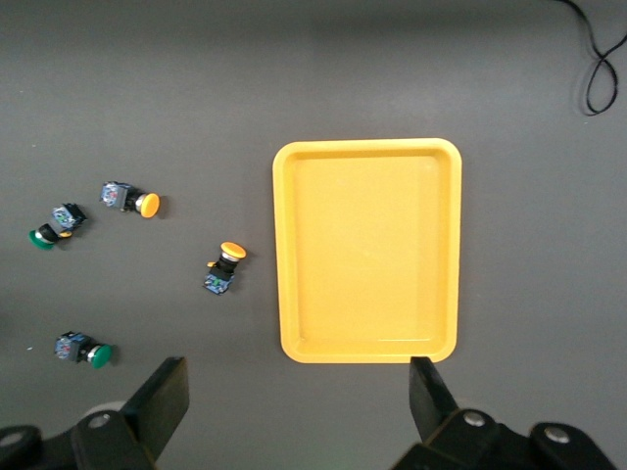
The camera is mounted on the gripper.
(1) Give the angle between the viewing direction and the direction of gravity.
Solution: approximately 9°
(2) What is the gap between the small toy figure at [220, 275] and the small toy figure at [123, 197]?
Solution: approximately 109 millimetres
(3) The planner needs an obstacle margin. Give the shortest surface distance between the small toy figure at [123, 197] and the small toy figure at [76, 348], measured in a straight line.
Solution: approximately 221 millimetres
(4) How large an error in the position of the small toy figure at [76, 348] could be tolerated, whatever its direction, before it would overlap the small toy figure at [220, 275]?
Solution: approximately 197 millimetres
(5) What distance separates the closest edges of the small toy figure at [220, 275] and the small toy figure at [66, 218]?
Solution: approximately 199 millimetres
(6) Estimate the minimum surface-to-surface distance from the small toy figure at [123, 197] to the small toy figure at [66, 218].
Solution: approximately 40 millimetres
